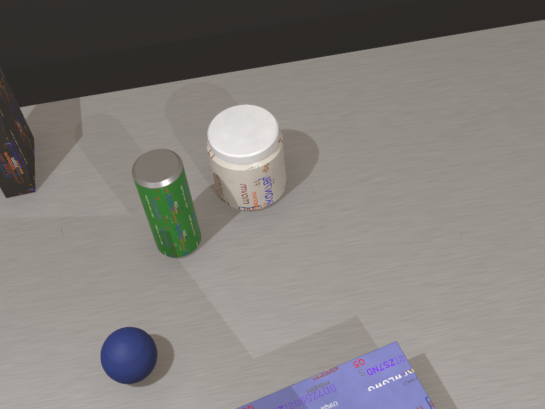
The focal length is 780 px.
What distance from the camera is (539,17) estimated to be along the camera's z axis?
1.556 m

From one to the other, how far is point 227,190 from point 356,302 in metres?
0.197

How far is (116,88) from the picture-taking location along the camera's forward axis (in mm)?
1531

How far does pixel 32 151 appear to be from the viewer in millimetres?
1001

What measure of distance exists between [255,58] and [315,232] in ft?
2.311

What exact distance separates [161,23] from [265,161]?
0.656 m

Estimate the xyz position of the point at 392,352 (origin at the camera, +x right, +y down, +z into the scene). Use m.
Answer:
(0.111, 0.138, 0.731)

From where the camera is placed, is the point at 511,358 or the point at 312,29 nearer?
the point at 511,358

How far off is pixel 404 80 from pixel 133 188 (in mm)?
382

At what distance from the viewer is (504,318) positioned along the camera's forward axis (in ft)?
2.673

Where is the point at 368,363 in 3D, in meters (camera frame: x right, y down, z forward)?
(0.089, 0.147, 0.726)

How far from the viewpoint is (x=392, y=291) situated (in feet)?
2.773

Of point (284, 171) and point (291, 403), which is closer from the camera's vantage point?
point (291, 403)

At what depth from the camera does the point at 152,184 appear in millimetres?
790

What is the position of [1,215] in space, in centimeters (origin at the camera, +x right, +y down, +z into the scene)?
(-32.9, 1.4, 95.3)

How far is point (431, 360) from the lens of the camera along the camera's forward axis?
0.792 meters

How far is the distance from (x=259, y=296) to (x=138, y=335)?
0.472 feet

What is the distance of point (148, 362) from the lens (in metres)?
0.774

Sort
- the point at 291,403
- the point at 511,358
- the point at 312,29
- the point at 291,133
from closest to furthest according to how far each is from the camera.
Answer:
1. the point at 291,403
2. the point at 511,358
3. the point at 291,133
4. the point at 312,29

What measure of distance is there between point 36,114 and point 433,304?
1.915 feet

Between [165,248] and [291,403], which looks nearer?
[291,403]

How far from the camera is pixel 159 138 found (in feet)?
3.317

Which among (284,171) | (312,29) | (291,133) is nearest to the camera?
(284,171)
